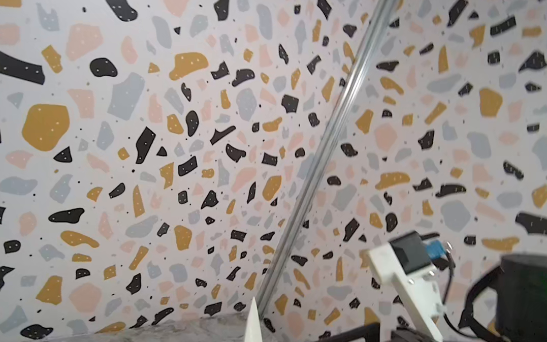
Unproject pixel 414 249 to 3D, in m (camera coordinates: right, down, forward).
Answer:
(0.120, 0.065, 0.299)

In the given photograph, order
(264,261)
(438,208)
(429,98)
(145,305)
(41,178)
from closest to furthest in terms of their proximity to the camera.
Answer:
(41,178) → (145,305) → (438,208) → (429,98) → (264,261)

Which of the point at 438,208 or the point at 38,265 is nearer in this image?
the point at 38,265

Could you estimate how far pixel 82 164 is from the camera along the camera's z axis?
1.661 feet

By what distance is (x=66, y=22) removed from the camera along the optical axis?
44.6 centimetres

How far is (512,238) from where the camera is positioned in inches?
26.56

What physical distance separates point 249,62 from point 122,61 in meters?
0.244

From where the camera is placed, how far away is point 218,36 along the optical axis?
61.3cm

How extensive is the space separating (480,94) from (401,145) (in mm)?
170

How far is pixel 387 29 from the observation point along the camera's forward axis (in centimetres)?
89.2

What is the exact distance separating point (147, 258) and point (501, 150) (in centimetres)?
72.6

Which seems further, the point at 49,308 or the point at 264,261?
the point at 264,261

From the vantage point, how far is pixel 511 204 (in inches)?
27.14

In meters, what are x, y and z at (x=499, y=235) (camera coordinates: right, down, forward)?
(0.433, 0.121, 0.687)

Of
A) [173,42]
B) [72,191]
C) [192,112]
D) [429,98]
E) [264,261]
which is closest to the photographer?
[72,191]

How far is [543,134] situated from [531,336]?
0.559m

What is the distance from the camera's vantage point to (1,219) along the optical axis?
446mm

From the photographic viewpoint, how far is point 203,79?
616 mm

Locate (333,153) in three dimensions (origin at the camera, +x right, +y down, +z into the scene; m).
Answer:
(0.153, -0.037, 0.918)

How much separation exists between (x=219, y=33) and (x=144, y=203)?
1.006 feet

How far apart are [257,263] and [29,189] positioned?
0.567 meters

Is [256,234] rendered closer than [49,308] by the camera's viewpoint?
No

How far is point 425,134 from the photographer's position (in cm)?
80.2
